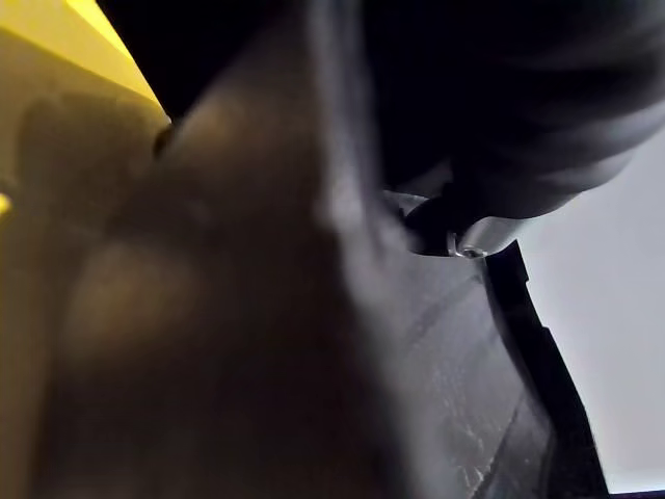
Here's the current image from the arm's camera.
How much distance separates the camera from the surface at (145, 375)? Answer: 6.6cm
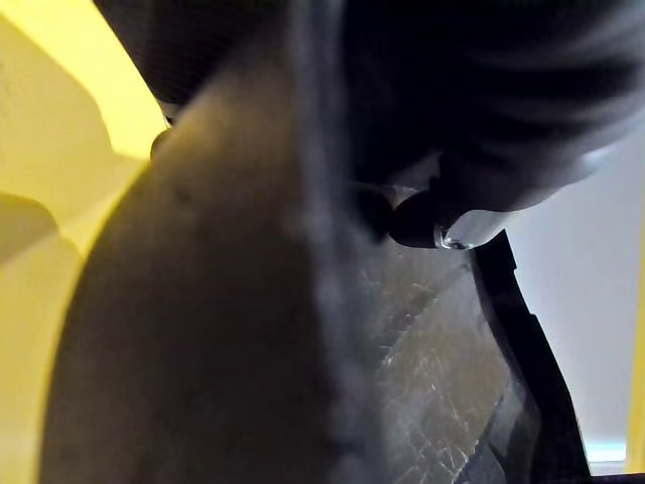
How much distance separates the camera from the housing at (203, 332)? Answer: 5.9cm
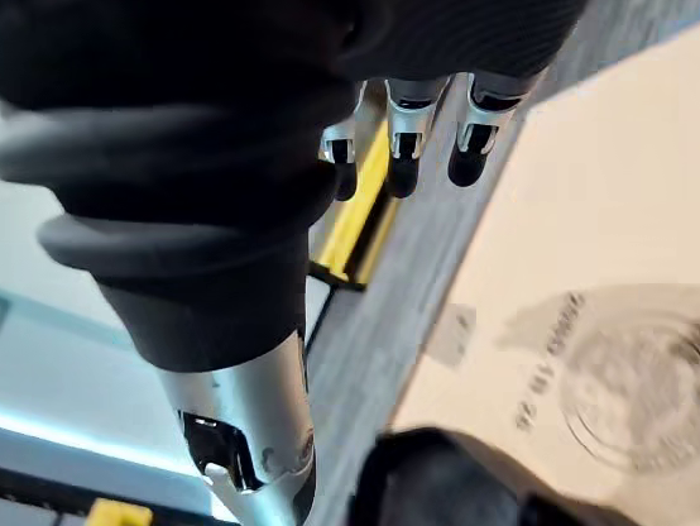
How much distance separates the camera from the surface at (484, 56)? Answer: 7.9cm
